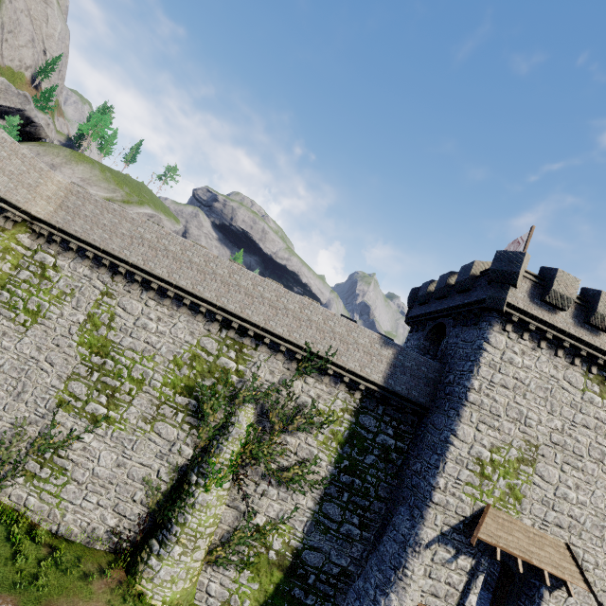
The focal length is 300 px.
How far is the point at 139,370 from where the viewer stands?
1650 centimetres

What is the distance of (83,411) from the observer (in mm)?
15930

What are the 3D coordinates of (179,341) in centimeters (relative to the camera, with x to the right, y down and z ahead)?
(-691, 214, 1694)

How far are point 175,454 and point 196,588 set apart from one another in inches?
255

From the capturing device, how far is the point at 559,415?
1531 centimetres

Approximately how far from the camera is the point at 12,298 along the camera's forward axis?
1644 centimetres

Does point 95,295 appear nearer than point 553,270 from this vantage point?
No

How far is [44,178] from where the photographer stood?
16.3 metres

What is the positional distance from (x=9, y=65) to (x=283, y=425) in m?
88.5

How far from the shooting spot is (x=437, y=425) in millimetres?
15805

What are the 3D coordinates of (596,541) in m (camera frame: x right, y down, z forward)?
(14.05, 11.42, 14.53)

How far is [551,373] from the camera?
615 inches

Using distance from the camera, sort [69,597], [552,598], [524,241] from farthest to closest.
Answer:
[524,241]
[552,598]
[69,597]

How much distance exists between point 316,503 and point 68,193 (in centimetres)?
2199

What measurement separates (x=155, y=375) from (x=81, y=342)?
4355 millimetres

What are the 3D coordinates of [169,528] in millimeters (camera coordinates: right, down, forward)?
(-6456, 10958, 14703)

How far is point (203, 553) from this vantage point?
49.4 feet

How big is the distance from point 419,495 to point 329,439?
5013 mm

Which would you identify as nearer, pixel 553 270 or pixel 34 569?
pixel 34 569

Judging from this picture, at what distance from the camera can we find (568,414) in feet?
50.4

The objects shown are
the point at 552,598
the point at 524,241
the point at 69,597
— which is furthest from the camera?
the point at 524,241

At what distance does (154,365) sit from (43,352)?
19.1ft

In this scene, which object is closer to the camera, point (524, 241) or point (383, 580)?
point (383, 580)
